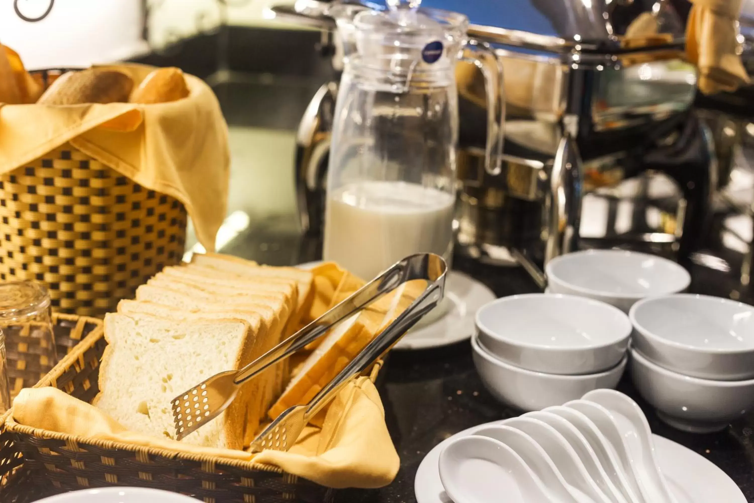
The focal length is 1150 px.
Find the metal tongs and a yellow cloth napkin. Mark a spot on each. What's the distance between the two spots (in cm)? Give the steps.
Metal tongs: pixel (298, 416), depth ≈ 76.3 cm
Yellow cloth napkin: pixel (310, 458), depth ≈ 69.8 cm
Offset across the image ≈ 2.0 cm
Depth offset = 76.3 - 69.8 = 6.5 cm
Total distance = √(offset across the image² + depth offset²) = √(2.0² + 6.5²) = 6.8 cm
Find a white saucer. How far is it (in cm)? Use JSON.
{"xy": [452, 316], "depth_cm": 103.2}
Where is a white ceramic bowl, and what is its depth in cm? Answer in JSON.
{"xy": [553, 332], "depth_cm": 94.2}
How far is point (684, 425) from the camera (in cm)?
88.8
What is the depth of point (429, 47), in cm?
96.5
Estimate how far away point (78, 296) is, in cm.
90.8
